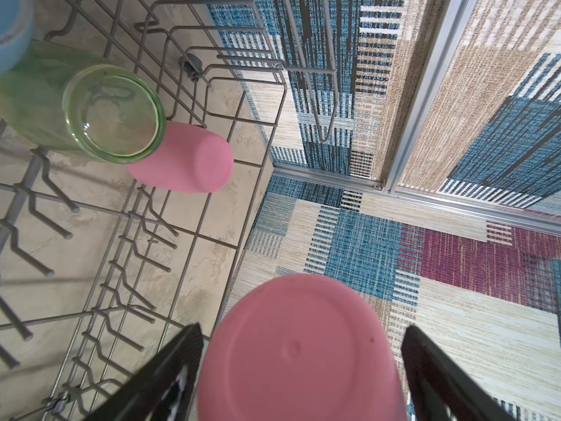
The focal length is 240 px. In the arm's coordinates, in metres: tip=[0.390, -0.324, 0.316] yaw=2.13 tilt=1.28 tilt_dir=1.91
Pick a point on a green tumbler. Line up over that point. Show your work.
Green tumbler: at (113, 113)
Spot straight below the gripper: left of the image
Error right in the image ≈ 0.082 m
Error up in the image ≈ 0.041 m
Image right, in the arm's axes = (cos(yaw), sin(yaw)) = (cos(2.13), sin(2.13)) = (-0.531, 0.848)
Image up, in the arm's axes = (-sin(yaw), cos(yaw)) = (-0.848, -0.531)
Move = error right × image right + error up × image up = 0.082 × (-0.531, 0.848) + 0.041 × (-0.848, -0.531) = (-0.078, 0.048) m
New position = tip + move = (0.390, -0.324) + (-0.078, 0.048) = (0.312, -0.276) m
Distance to move = √((-0.078)² + 0.048²) = 0.092 m
Lined up to begin with (within 0.02 m)? 0.092 ≥ 0.02, so no
